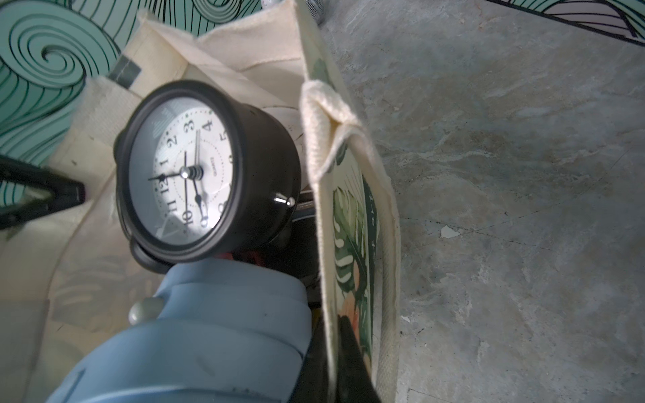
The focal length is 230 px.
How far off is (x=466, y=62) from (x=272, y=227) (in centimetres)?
38.2

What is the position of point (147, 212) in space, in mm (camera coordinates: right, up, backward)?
(-94, -7, -118)

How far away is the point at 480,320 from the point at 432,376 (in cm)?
7.9

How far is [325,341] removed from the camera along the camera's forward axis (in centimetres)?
7.5

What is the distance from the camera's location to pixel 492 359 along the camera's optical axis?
0.786ft

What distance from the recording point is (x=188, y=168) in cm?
11.3

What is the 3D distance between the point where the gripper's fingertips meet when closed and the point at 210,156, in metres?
0.09

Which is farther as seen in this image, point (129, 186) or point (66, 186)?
point (66, 186)

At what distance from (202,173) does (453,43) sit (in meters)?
0.42

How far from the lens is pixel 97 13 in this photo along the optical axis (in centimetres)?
38.9

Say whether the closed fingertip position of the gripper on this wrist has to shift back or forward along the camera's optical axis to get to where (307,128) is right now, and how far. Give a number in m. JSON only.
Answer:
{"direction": "back", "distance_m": 0.020}

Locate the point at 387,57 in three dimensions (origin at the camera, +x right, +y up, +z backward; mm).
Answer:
(102, 227, -390)

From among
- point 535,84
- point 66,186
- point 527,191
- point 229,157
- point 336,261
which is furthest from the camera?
point 535,84

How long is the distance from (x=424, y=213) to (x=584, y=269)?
0.534 ft

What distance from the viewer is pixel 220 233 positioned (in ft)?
0.34

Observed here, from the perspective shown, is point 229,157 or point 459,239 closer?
point 229,157

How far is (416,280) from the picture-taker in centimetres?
28.2

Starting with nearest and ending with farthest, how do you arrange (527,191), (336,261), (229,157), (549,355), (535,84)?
(336,261) < (229,157) < (549,355) < (527,191) < (535,84)

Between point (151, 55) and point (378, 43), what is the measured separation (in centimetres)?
36.8

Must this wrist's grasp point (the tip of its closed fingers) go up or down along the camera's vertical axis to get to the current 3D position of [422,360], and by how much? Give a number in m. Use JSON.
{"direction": "down", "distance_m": 0.121}

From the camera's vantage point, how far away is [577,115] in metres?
0.28

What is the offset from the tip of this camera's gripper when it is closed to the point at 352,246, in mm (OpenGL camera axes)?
(11, 31, -9)

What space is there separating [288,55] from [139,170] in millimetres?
103

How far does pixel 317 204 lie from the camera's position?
0.07 metres

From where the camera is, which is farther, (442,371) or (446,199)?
(446,199)

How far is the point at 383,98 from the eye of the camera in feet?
1.21

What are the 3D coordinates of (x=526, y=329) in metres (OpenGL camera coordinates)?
(0.208, -0.128, -0.237)
